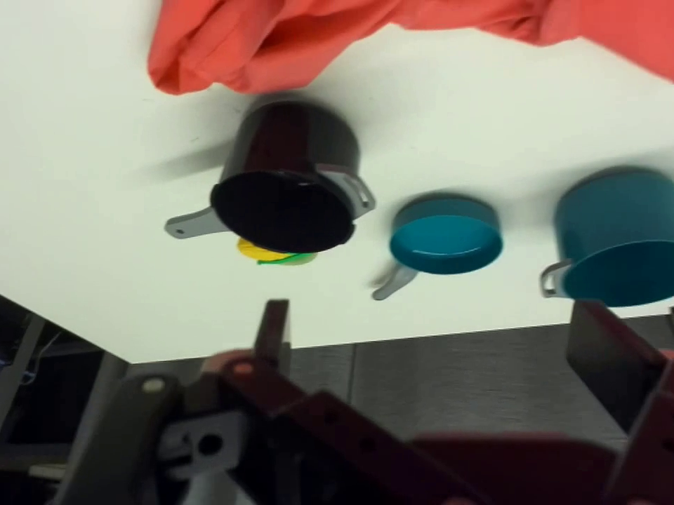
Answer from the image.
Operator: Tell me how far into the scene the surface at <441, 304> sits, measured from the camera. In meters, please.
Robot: Maybe 0.710 m.
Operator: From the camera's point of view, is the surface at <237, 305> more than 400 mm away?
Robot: yes
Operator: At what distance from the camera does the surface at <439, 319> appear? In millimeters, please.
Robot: 754 mm.
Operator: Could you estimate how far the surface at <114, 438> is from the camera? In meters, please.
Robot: Roughly 0.092 m.
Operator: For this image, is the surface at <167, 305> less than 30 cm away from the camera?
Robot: no
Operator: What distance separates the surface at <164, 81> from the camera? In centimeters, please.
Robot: Maybe 38.2 cm.
